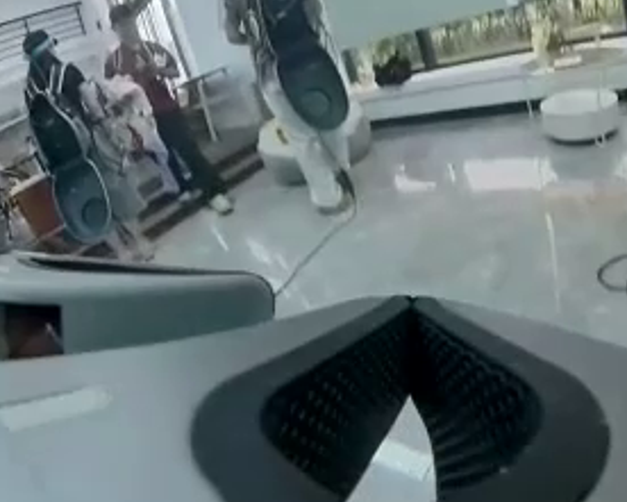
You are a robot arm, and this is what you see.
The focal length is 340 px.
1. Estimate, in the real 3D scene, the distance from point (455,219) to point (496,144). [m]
Looks like 0.777m.
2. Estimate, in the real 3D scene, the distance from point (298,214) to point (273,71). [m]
Looks like 0.842m.
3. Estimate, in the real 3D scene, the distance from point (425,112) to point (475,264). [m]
Looks like 1.814m.
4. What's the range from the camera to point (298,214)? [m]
It's 2.073m away.
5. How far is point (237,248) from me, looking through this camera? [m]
I'd estimate 2.009m.
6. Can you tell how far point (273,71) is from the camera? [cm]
The depth is 153.2cm.
